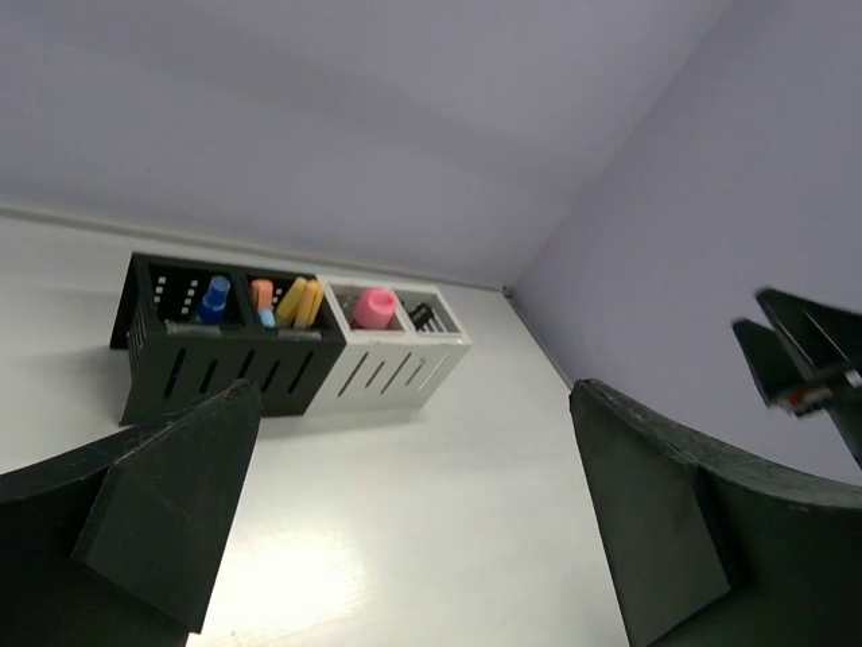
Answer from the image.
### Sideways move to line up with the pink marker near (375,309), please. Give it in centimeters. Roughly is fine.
6 to the left

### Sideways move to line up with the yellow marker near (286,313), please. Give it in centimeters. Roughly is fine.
15 to the left

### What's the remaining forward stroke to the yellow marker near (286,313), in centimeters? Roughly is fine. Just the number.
29

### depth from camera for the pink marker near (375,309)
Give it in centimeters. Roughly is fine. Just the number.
57

